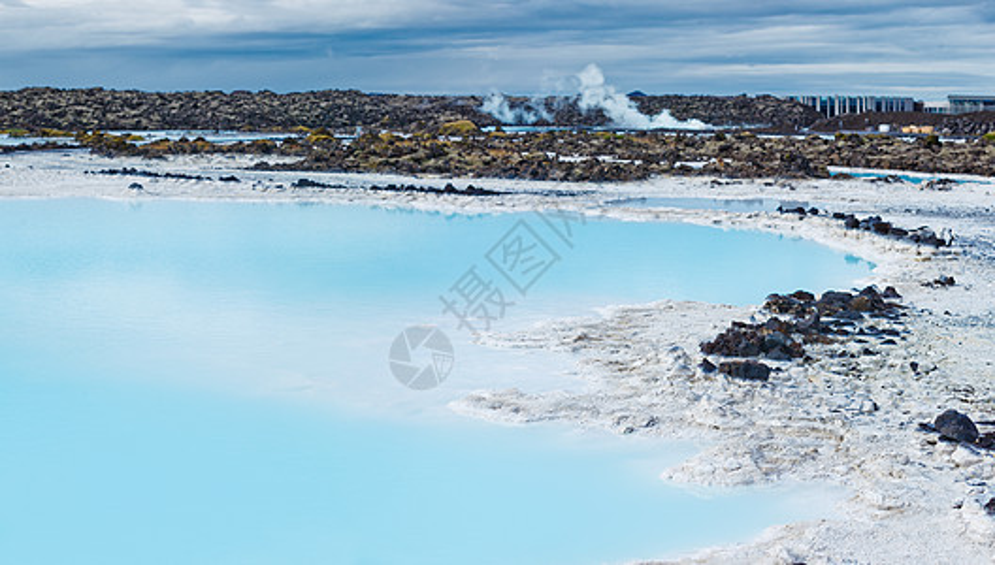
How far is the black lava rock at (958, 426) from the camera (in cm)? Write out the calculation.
Opposite edges: (934, 418), (979, 436)
Real size ≈ 30.4 cm
Apparent size = √((979 - 934)² + (436 - 418)²) = 48 px
Focal length ≈ 990 px
Distance = focal length · real size / apparent size = 990 · 30.4 / 48 = 627.0 cm
